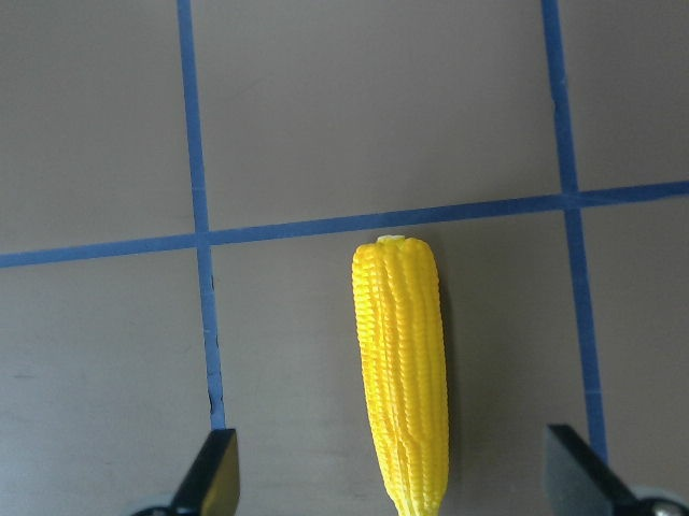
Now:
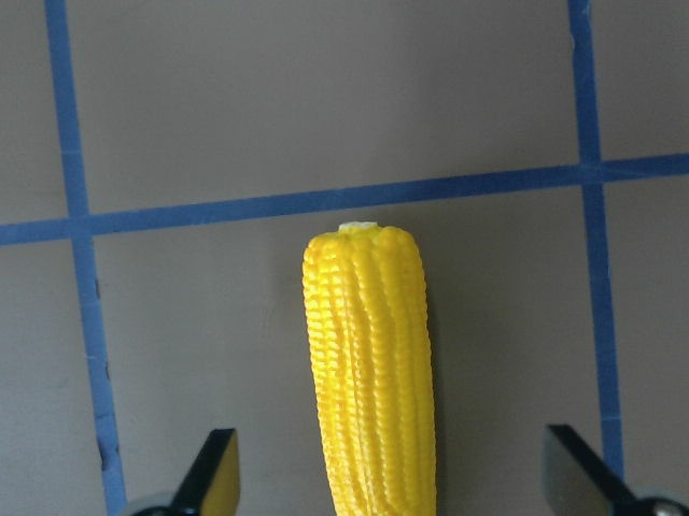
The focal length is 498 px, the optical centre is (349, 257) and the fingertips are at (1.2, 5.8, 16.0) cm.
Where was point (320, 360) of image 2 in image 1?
[362, 330]
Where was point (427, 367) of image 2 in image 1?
[439, 338]
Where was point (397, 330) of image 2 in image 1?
[415, 308]
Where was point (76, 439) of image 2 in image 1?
[194, 390]
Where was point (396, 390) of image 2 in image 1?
[414, 350]
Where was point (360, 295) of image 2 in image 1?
[388, 283]
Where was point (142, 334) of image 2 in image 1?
[242, 315]
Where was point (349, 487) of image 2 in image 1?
[382, 423]
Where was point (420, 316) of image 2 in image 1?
[433, 301]
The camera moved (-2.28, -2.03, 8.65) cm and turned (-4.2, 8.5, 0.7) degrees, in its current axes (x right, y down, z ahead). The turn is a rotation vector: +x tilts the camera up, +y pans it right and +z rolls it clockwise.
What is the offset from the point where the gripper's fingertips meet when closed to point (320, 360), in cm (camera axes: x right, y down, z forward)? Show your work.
Match in image 1: (362, 330)
Lens distortion: small
With the camera's turn undone = (362, 330) rotated by (4.2, -8.5, -0.7) degrees = (289, 294)
Disparity in y = 294 - 360 = -66 px
Pixels from centre = 294 - 257 = 37 px
Depth = (focal length * move down - pixels from centre * move ahead) / disparity = (498 * (-2.03) - 37 * 8.65) / (-66) = (-1010.94 - 320.05) / (-66) = -1330.99 / (-66) = 20.2 cm
Right of the camera = (x - centre x) * depth / focal length = (320 - 349) * 20.2 / 498 = -1.2 cm
Down from the camera = (y - centre y) * depth / focal length = (360 - 257) * 20.2 / 498 = 4.2 cm
Offset = (right, down, depth) - fingertips = (-1.2, 4.2, 20.2) - (1.2, 5.8, 16.0) = (-2.4, -1.6, 4.2) cm
Between the fingers? no
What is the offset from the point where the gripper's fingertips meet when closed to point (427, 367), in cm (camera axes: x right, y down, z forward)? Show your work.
Match in image 1: (439, 338)
Lens distortion: small
With the camera's turn undone = (439, 338) rotated by (4.2, -8.5, -0.7) degrees = (364, 299)
Disparity in y = 299 - 367 = -68 px
Pixels from centre = 299 - 257 = 42 px
Depth = (focal length * move down - pixels from centre * move ahead) / disparity = (498 * (-2.03) - 42 * 8.65) / (-68) = (-1010.94 - 363.3) / (-68) = -1374.24 / (-68) = 20.2 cm
Right of the camera = (x - centre x) * depth / focal length = (427 - 349) * 20.2 / 498 = 3.2 cm
Down from the camera = (y - centre y) * depth / focal length = (367 - 257) * 20.2 / 498 = 4.5 cm
Offset = (right, down, depth) - fingertips = (3.2, 4.5, 20.2) - (1.2, 5.8, 16.0) = (2.0, -1.3, 4.2) cm
Between the fingers? no
